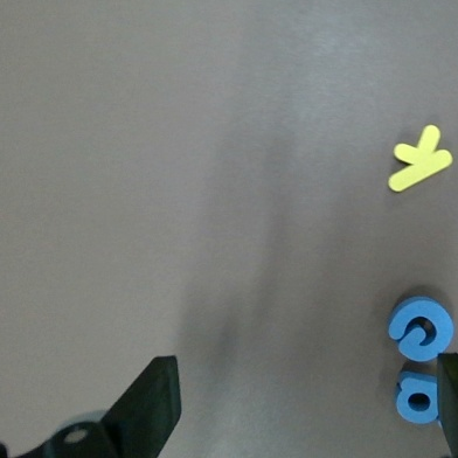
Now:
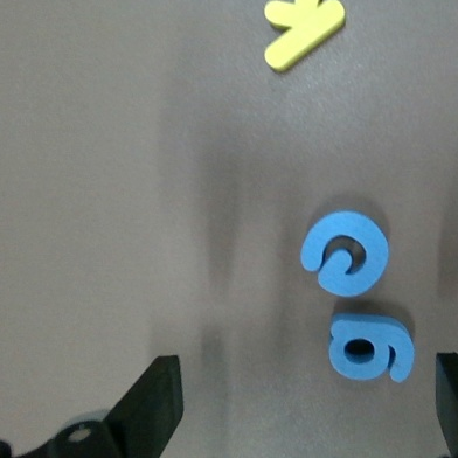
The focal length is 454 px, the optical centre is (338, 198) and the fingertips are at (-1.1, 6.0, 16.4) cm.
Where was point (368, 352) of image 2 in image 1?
[424, 403]
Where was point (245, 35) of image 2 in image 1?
[375, 163]
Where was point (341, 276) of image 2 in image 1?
[416, 346]
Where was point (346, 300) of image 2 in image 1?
[415, 363]
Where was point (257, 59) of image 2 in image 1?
[381, 179]
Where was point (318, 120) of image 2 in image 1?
[417, 230]
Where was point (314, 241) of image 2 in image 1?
[402, 317]
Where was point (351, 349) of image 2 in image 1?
[412, 399]
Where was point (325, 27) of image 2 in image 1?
[436, 168]
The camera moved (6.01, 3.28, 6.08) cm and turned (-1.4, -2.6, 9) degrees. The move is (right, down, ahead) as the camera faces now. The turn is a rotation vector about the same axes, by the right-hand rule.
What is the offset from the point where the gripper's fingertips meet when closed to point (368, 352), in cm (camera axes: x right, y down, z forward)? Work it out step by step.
In image 1: (424, 403)
Lens distortion: small
With the camera's turn undone = (424, 403) rotated by (1.4, 2.6, -9) degrees = (475, 375)
Disparity in x = 475 - 368 = 107 px
Pixels from centre = 475 - 338 = 137 px
Depth = (focal length * move right - pixels from centre * move ahead) / disparity = (454 * 6.01 - 137 * 6.08) / 107 = (2728.54 - 832.96) / 107 = 1895.58 / 107 = 17.7 cm
Right of the camera = (x - centre x) * depth / focal length = (368 - 338) * 17.7 / 454 = 1.2 cm
Down from the camera = (y - centre y) * depth / focal length = (352 - 198) * 17.7 / 454 = 6.0 cm
From the fingertips = (right, down, depth) - fingertips = (1.2, 6.0, 17.7) - (-1.1, 6.0, 16.4) = (2.3, 0.0, 1.3) cm
Between the fingers? maybe
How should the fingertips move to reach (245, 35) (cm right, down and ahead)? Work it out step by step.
In image 1: (375, 163)
Lens distortion: small
With the camera's turn undone = (375, 163) rotated by (1.4, 2.6, -9) degrees = (389, 145)
Disparity in x = 389 - 245 = 144 px
Pixels from centre = 389 - 338 = 51 px
Depth = (focal length * move right - pixels from centre * move ahead) / disparity = (454 * 6.01 - 51 * 6.08) / 144 = (2728.54 - 310.08) / 144 = 2418.46 / 144 = 16.8 cm
Right of the camera = (x - centre x) * depth / focal length = (245 - 338) * 16.8 / 454 = -3.4 cm
Down from the camera = (y - centre y) * depth / focal length = (35 - 198) * 16.8 / 454 = -6.0 cm
From the fingertips = (right, down, depth) - fingertips = (-3.4, -6.0, 16.8) - (-1.1, 6.0, 16.4) = (-2.3, -12.0, 0.4) cm
Between the fingers? no
